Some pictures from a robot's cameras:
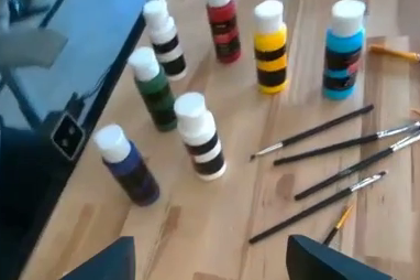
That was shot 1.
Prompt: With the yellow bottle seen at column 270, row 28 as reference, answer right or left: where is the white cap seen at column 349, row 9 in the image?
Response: Right

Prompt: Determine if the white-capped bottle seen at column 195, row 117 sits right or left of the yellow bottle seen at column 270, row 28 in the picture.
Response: Left

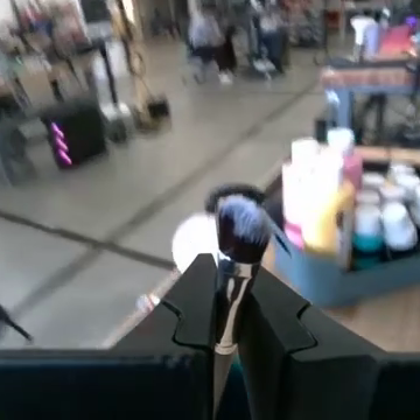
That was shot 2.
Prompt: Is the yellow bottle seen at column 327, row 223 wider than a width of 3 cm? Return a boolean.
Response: True

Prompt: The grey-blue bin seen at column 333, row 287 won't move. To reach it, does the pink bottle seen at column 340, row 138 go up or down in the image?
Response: Down

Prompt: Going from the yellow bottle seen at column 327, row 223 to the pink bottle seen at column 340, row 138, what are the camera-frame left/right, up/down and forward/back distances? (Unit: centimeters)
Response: 3.3 cm to the right / 9.4 cm up / 5.1 cm forward

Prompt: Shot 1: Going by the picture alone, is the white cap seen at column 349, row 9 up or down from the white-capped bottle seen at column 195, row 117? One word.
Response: Up

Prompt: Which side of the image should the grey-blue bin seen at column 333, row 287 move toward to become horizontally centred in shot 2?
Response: Left

